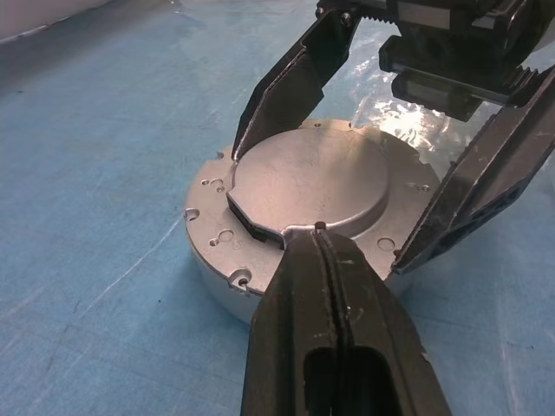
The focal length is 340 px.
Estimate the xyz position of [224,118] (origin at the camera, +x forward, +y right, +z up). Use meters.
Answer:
(0.245, -0.038, 0.066)

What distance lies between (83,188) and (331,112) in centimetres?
16.9

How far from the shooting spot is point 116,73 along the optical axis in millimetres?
327

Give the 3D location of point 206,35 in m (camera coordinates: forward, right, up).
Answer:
(0.379, -0.078, 0.197)

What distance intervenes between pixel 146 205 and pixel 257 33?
0.864 feet

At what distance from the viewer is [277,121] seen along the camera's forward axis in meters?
0.14

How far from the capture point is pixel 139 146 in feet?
0.74

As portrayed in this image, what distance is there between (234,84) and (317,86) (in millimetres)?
153

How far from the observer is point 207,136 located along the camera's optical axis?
0.751 ft

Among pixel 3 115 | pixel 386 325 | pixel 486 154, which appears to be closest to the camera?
pixel 386 325

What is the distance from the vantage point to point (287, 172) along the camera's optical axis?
121mm

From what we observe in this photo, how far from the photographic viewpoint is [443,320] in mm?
123

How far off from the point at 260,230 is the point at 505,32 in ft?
0.31

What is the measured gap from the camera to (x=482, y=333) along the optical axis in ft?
0.39

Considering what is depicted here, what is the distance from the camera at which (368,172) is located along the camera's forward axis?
0.12 m

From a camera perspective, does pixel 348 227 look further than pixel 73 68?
No
